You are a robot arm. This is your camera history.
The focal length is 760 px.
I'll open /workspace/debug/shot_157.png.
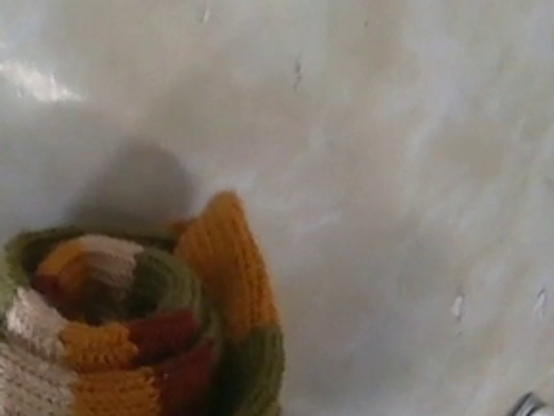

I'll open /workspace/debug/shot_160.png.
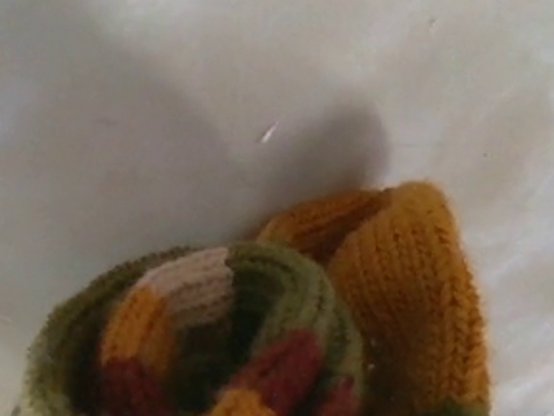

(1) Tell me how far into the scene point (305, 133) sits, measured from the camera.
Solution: 8.8 cm
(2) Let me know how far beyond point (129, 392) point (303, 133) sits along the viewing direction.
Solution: 2.3 cm
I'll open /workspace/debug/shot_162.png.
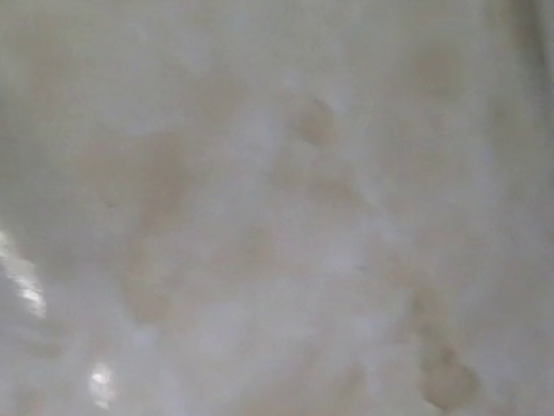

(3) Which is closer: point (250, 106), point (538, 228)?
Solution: point (250, 106)
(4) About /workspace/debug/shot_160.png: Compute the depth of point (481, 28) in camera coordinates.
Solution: 9.1 cm
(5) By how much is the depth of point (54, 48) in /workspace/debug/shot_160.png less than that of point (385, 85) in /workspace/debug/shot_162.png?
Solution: 20.1 cm
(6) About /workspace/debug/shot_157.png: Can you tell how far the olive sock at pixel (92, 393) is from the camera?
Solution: 9.5 cm
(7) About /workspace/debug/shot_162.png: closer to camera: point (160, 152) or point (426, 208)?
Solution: point (160, 152)
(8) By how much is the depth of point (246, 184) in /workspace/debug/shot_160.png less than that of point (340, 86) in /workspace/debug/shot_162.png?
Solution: 16.5 cm
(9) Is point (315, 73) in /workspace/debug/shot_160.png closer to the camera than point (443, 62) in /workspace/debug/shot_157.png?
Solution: yes
